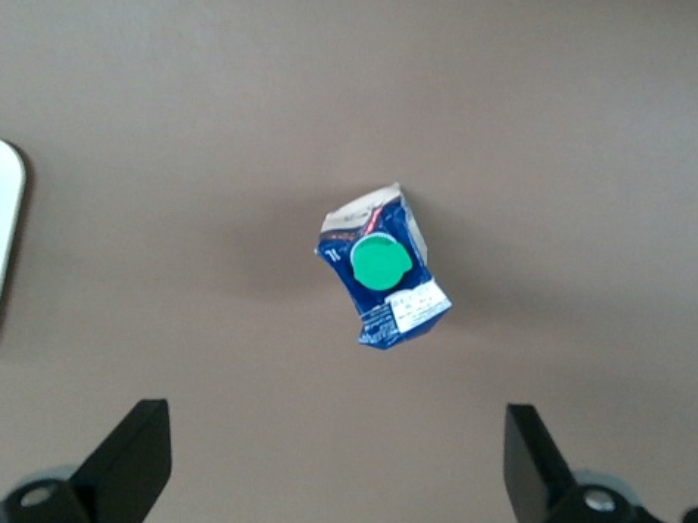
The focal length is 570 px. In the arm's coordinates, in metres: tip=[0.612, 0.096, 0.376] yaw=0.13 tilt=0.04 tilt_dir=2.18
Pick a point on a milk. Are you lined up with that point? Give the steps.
Milk: pixel (383, 271)
Where the gripper would land: (365, 284)
Gap right in the image ≈ 0.011 m
Gap up in the image ≈ 0.008 m
Image right, in the arm's axes = (cos(yaw), sin(yaw)) = (cos(0.13), sin(0.13)) = (0.992, 0.130)
Image up, in the arm's axes = (-sin(yaw), cos(yaw)) = (-0.130, 0.992)
Move = gap right * image right + gap up * image up = 0.011 * (0.992, 0.130) + 0.008 * (-0.130, 0.992) = (0.010, 0.009) m
Target = tip + move = (0.612, 0.096) + (0.010, 0.009) = (0.622, 0.105) m
Length of the move = sqrt(0.010^2 + 0.009^2) = 0.013 m
Lined up (within 0.02 m)? 0.013 < 0.02, so yes
